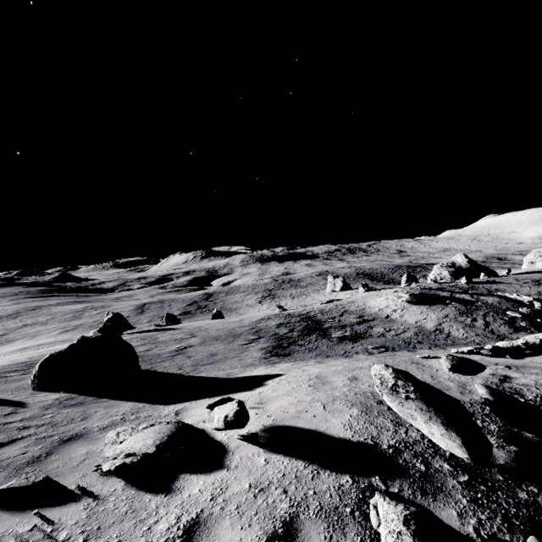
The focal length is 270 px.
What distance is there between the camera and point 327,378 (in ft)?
27.6

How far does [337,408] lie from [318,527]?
10.4 ft

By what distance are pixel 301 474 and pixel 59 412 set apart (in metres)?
6.59

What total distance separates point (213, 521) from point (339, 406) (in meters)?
3.68

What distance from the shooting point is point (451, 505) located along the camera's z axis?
3.16 meters

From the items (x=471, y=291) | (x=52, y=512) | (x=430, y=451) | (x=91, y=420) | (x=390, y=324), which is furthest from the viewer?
(x=471, y=291)

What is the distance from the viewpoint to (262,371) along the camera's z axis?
10.7m

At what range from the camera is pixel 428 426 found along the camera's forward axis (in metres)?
3.94

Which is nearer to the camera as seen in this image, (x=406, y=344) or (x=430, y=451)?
(x=430, y=451)

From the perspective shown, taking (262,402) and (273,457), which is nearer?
(273,457)

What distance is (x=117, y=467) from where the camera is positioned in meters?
4.13

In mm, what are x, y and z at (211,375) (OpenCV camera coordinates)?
(-2422, 4242, 10992)

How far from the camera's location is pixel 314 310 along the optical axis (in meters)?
31.7

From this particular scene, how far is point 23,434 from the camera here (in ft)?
18.6

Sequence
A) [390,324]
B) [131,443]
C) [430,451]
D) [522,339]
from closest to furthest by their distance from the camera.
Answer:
[430,451]
[131,443]
[522,339]
[390,324]

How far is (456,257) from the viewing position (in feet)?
219

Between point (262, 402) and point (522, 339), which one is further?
point (522, 339)

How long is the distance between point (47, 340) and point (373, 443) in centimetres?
5635

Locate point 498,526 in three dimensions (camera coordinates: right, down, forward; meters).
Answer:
(2.39, 2.68, 2.84)

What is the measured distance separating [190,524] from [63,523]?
157cm

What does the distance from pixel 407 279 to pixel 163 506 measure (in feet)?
255

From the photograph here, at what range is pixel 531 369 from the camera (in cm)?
786

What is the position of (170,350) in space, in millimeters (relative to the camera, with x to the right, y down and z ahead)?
(-6110, 4821, 16500)
